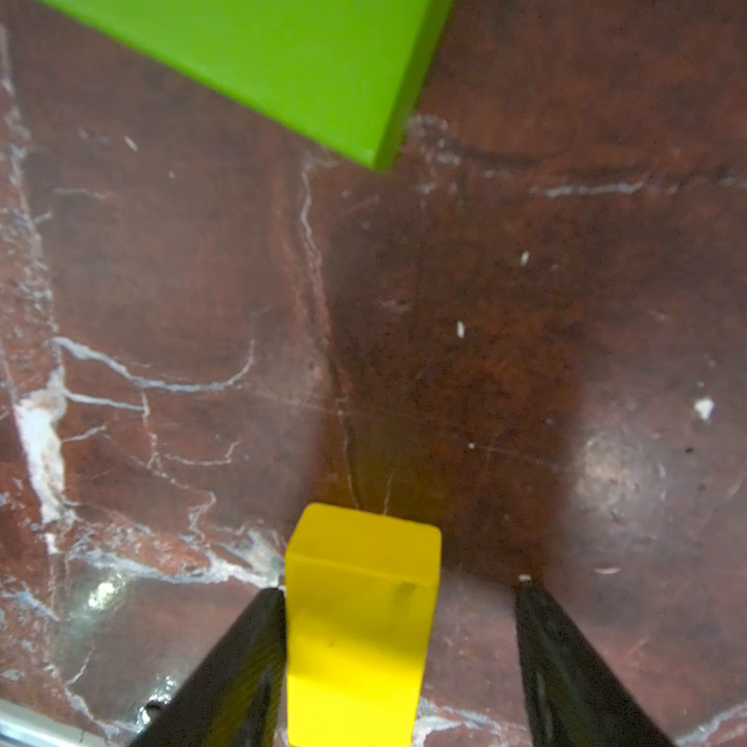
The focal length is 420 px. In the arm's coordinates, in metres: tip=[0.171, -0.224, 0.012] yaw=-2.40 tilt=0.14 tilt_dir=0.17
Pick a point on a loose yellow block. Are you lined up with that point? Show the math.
Loose yellow block: pixel (356, 620)
Where the gripper would land: (402, 608)
Error right in the image ~ -0.008 m
Error up in the image ~ 0.009 m (as if seen from straight overhead; perspective puts the point's pixel below the landing spot)
Image right, in the arm's axes = (cos(yaw), sin(yaw)) = (cos(-2.40), sin(-2.40)) = (-0.737, -0.675)
Image up, in the arm's axes = (-sin(yaw), cos(yaw)) = (0.675, -0.737)
Move = error right * image right + error up * image up = -0.008 * (-0.737, -0.675) + 0.009 * (0.675, -0.737) = (0.012, -0.001) m
Goal = tip + move = (0.171, -0.224) + (0.012, -0.001) = (0.183, -0.225) m
Distance to move = sqrt(0.012**2 + (-0.001)**2) = 0.012 m
Lined up (within 0.02 m)? 0.012 < 0.02, so yes
